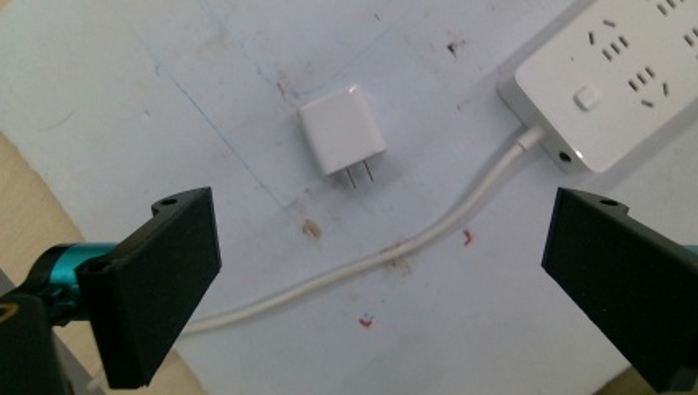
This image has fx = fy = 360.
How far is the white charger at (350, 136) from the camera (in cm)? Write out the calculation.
Real size ≈ 4.5 cm
Opposite edges: (313, 151), (377, 126)
Size in pixels = sqrt((377 - 313)^2 + (151 - 126)^2) = 69 px
Depth = focal length * real size / size in pixels = 360 * 4.5 / 69 = 23.5 cm
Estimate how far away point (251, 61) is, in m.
0.261
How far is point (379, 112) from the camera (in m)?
0.258
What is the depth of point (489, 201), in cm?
25.5
